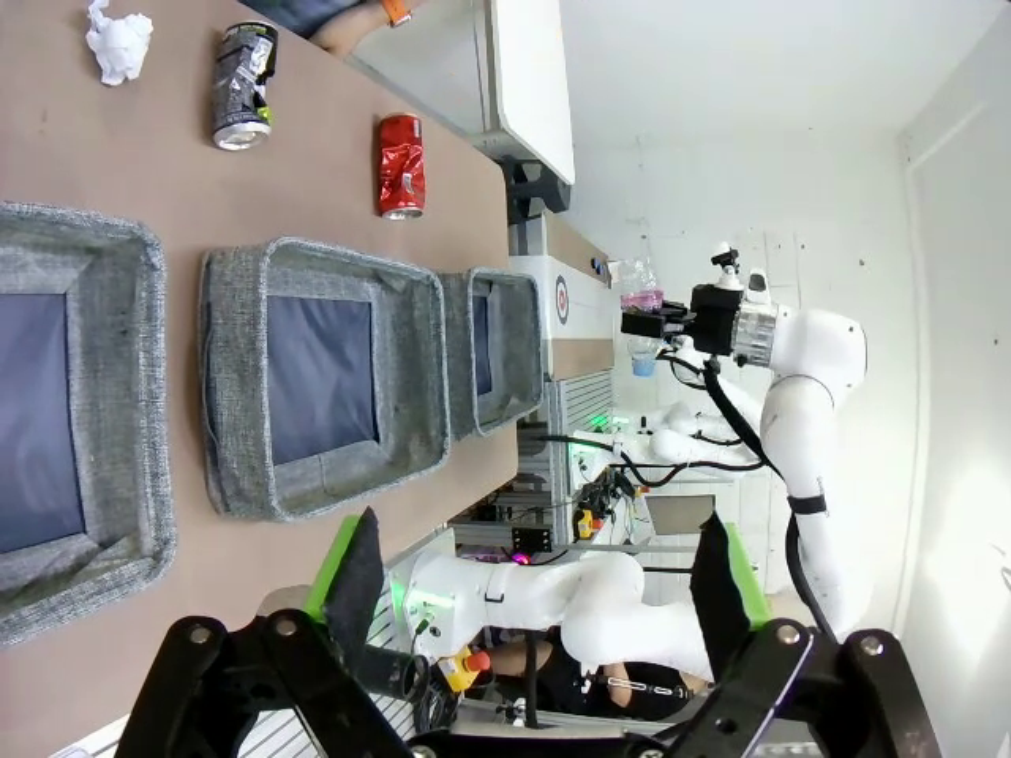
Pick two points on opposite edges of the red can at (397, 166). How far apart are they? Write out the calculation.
Actual size: about 5.4 cm
Opposite edges: (379, 166), (424, 166)
Size in pixels = 424 - 379 = 45 px
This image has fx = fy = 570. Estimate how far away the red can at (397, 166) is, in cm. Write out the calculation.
Distance = focal length * actual size / size in pixels = 570 * 5.4 / 45 = 68.4 cm
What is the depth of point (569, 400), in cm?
212.9
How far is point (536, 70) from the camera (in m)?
1.445
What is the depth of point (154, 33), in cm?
33.3
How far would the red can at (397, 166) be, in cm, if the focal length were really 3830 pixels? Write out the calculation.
Distance = focal length * actual size / size in pixels = 3830 * 5.4 / 45 = 459.6 cm
